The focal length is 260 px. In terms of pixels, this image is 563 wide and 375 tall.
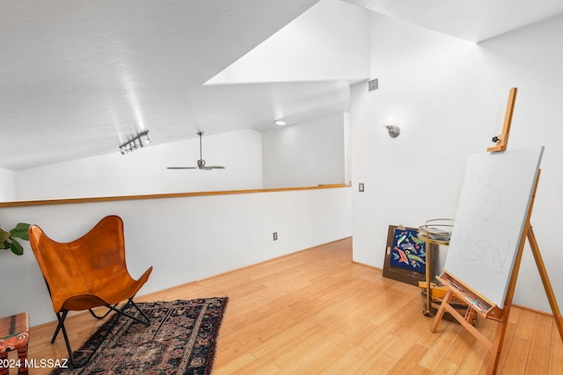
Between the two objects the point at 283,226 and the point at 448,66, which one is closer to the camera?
the point at 448,66

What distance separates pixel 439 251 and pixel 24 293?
12.8 feet

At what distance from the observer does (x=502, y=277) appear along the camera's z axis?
59.9 inches

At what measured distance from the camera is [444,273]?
6.95 ft

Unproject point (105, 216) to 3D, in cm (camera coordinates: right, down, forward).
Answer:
(-170, 27, 254)

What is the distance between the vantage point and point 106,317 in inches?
94.9

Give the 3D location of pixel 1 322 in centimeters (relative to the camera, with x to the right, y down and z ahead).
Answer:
(-185, 89, 176)

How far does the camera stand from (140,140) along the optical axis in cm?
489

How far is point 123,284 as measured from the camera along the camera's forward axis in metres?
2.29

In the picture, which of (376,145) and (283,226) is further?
(283,226)

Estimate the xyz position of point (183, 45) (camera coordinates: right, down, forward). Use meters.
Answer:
(-0.65, -0.94, 1.72)

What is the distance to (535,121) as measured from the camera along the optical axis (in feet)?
7.17

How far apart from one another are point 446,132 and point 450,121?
0.11m

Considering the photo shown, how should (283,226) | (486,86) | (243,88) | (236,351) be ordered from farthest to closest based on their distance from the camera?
(283,226) > (243,88) > (486,86) > (236,351)

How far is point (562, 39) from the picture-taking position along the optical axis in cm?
204

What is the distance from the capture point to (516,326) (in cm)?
209

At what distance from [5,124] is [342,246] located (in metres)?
4.43

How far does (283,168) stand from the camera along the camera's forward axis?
275 inches

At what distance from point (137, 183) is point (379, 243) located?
5.68m

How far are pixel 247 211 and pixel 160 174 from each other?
3977 millimetres

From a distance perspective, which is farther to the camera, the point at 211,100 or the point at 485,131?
the point at 211,100

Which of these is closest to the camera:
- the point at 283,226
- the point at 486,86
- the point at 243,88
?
the point at 486,86

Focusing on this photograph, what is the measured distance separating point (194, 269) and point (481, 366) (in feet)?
8.97
